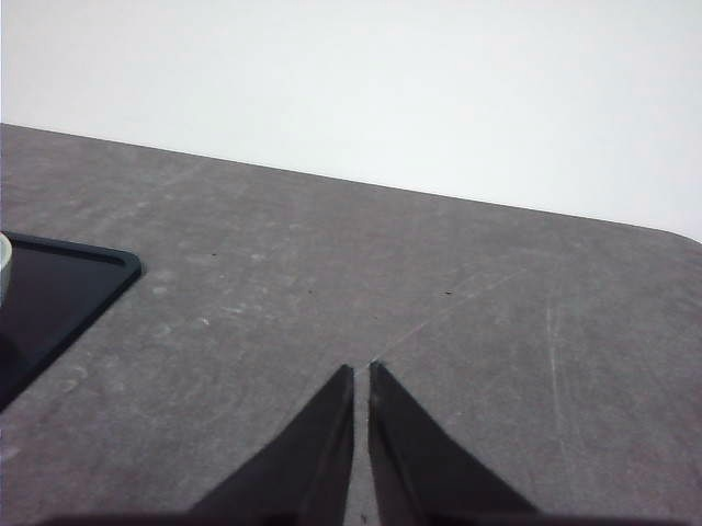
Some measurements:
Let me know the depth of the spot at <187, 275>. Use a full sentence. In camera coordinates, the spot at <187, 275> has a depth of 43.6 centimetres.
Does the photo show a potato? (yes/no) no
